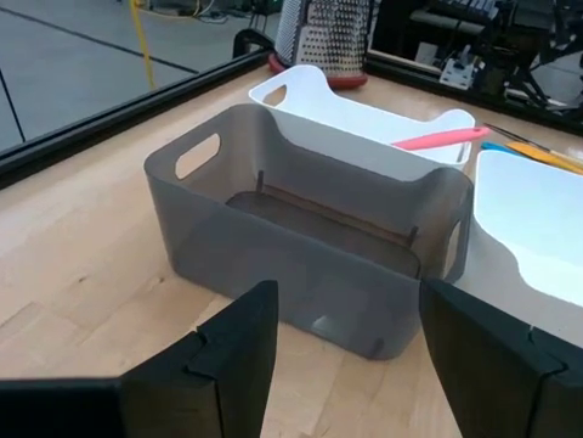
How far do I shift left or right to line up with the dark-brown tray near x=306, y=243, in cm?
left 1.2 centimeters
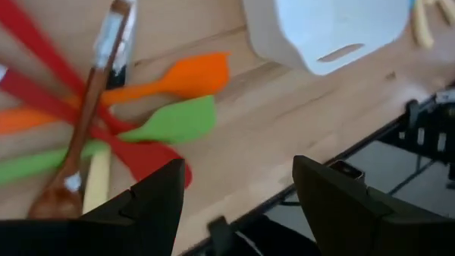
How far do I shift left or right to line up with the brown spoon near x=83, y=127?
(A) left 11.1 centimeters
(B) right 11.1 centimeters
A
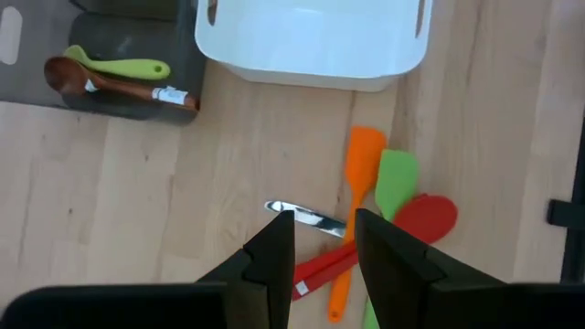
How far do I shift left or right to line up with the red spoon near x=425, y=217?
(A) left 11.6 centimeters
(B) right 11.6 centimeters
B
